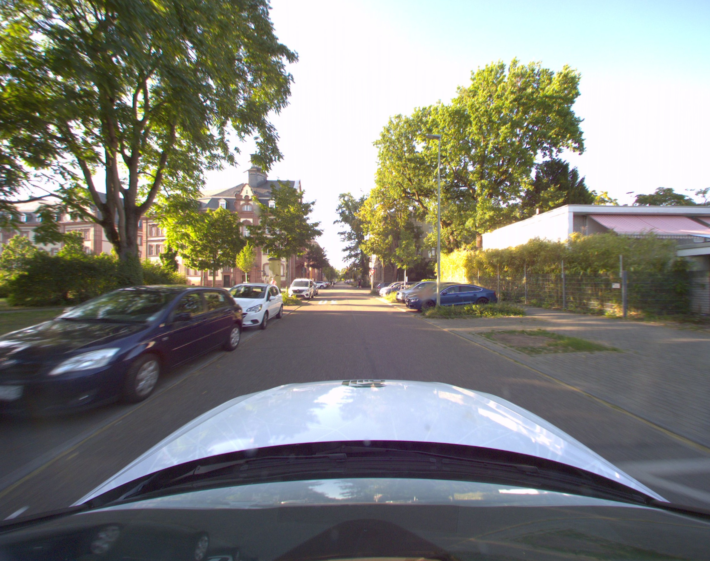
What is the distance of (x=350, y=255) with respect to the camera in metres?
59.6

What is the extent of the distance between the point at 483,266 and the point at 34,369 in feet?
66.6

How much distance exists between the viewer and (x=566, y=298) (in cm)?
1220

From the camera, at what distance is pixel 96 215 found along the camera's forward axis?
48.2 ft

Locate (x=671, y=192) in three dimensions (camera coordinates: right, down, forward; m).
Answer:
(36.82, -10.08, 31.37)

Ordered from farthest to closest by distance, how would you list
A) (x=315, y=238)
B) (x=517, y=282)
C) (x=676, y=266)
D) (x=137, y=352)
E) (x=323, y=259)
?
(x=323, y=259)
(x=315, y=238)
(x=517, y=282)
(x=676, y=266)
(x=137, y=352)

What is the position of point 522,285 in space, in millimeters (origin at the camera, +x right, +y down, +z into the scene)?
(9329, 365, 15279)

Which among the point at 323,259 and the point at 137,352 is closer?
the point at 137,352

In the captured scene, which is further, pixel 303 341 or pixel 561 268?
pixel 561 268

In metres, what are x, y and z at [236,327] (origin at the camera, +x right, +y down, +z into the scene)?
(-2.85, 1.10, 6.13)

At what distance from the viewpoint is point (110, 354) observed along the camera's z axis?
316 centimetres

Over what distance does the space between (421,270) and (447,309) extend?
4245cm

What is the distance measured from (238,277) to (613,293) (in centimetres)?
5436

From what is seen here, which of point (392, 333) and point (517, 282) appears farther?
point (517, 282)

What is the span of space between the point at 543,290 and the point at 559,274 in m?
1.17

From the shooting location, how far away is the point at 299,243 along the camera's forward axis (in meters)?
18.1

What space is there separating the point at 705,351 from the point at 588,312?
6.17 meters

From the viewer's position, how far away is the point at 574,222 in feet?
57.4

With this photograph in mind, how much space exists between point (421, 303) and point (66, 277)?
1780 cm

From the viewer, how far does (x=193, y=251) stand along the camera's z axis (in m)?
31.6

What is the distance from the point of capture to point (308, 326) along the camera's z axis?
9173 millimetres

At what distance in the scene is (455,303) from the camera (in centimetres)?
1331

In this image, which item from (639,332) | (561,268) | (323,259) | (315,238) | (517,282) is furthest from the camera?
(323,259)
